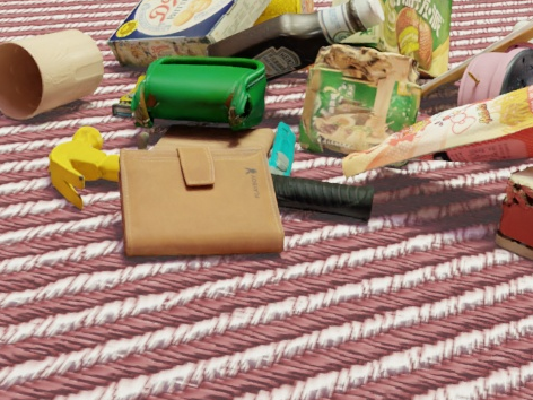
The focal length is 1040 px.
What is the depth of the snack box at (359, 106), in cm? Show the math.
Edge pixels: (304, 99), (421, 99)
True span across the line of sight ≈ 12.5 cm
Apparent span = 421 − 304 = 117 px
Depth = focal length × true span / apparent span = 1040 × 12.5 / 117 = 111.1 cm
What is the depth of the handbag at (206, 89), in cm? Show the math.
Edge pixels: (131, 95), (265, 102)
True span across the line of sight ≈ 14.0 cm
Apparent span = √((265 − 131)² + (102 − 95)²) = 134 px
Depth = focal length × true span / apparent span = 1040 × 14.0 / 134 = 108.7 cm
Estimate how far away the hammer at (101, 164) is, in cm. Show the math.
Edge pixels: (49, 175), (373, 189)
True span across the line of sight ≈ 29.6 cm
Apparent span = √((373 − 49)² + (189 − 175)²) = 324 px
Depth = focal length × true span / apparent span = 1040 × 29.6 / 324 = 95.0 cm
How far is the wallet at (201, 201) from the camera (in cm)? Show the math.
Edge pixels: (120, 192), (275, 193)
True span across the line of sight ≈ 13.1 cm
Apparent span = √((275 − 120)² + (193 − 192)²) = 155 px
Depth = focal length × true span / apparent span = 1040 × 13.1 / 155 = 87.9 cm
